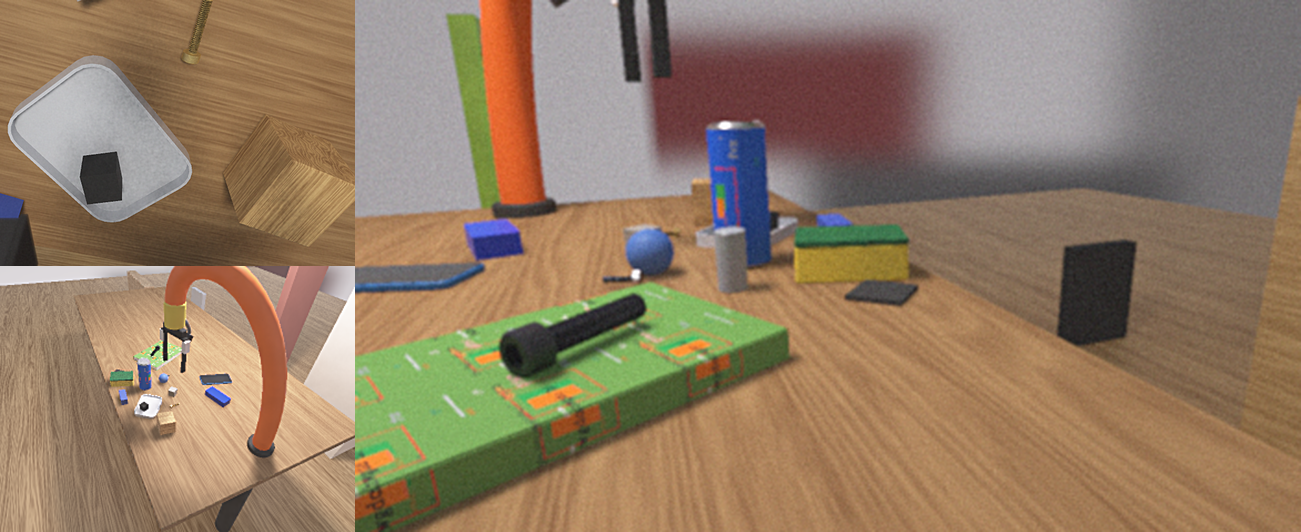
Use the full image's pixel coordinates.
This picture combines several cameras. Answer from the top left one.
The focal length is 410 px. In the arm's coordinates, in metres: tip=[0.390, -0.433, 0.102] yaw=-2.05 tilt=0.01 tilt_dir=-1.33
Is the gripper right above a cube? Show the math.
Cube: at (101, 178)
Going straight down, the gripper lands at: (162, 16)
Gap right in the image ~ -0.042 m
Gap up in the image ~ -0.102 m
Image right, in the arm's axes = (cos(yaw), sin(yaw)) = (cos(-2.05), sin(-2.05)) = (-0.461, -0.887)
Image up, in the arm's axes = (-sin(yaw), cos(yaw)) = (0.887, -0.461)
Move = gap right * image right + gap up * image up = -0.042 * (-0.461, -0.887) + (-0.102) * (0.887, -0.461) = (-0.071, 0.084) m
Goal = tip + move = (0.390, -0.433) + (-0.071, 0.084) = (0.319, -0.349) m
Distance to move = sqrt((-0.071)**2 + 0.084**2) = 0.110 m
Lined up (within 0.02 m)? 0.110 >= 0.02, so no
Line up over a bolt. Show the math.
Bolt: at (198, 32)
Going straight down, the gripper lands at: (162, 16)
Gap right in the image ~ 0.021 m
Gap up in the image ~ -0.007 m
Image right, in the arm's axes = (cos(yaw), sin(yaw)) = (cos(-2.05), sin(-2.05)) = (-0.461, -0.887)
Image up, in the arm's axes = (-sin(yaw), cos(yaw)) = (0.887, -0.461)
Move = gap right * image right + gap up * image up = 0.021 * (-0.461, -0.887) + (-0.007) * (0.887, -0.461) = (-0.016, -0.015) m
Goal = tip + move = (0.390, -0.433) + (-0.016, -0.015) = (0.374, -0.448) m
Distance to move = sqrt((-0.016)**2 + (-0.015)**2) = 0.022 m
Lined up already (within 0.02 m)? 0.022 >= 0.02, so no
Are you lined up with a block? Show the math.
Block: at (290, 182)
Going straight down, the gripper lands at: (162, 16)
Gap right in the image ~ 0.075 m
Gap up in the image ~ -0.085 m
Image right, in the arm's axes = (cos(yaw), sin(yaw)) = (cos(-2.05), sin(-2.05)) = (-0.461, -0.887)
Image up, in the arm's axes = (-sin(yaw), cos(yaw)) = (0.887, -0.461)
Move = gap right * image right + gap up * image up = 0.075 * (-0.461, -0.887) + (-0.085) * (0.887, -0.461) = (-0.110, -0.027) m
Goal = tip + move = (0.390, -0.433) + (-0.110, -0.027) = (0.280, -0.460) m
Distance to move = sqrt((-0.110)**2 + (-0.027)**2) = 0.113 m
Lined up (within 0.02 m)? 0.113 >= 0.02, so no
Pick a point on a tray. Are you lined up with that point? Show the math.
Tray: at (99, 125)
Going straight down, the gripper lands at: (162, 16)
Gap right in the image ~ -0.043 m
Gap up in the image ~ -0.074 m
Image right, in the arm's axes = (cos(yaw), sin(yaw)) = (cos(-2.05), sin(-2.05)) = (-0.461, -0.887)
Image up, in the arm's axes = (-sin(yaw), cos(yaw)) = (0.887, -0.461)
Move = gap right * image right + gap up * image up = -0.043 * (-0.461, -0.887) + (-0.074) * (0.887, -0.461) = (-0.046, 0.072) m
Goal = tip + move = (0.390, -0.433) + (-0.046, 0.072) = (0.344, -0.361) m
Distance to move = sqrt((-0.046)**2 + 0.072**2) = 0.085 m
Lined up (within 0.02 m)? 0.085 >= 0.02, so no
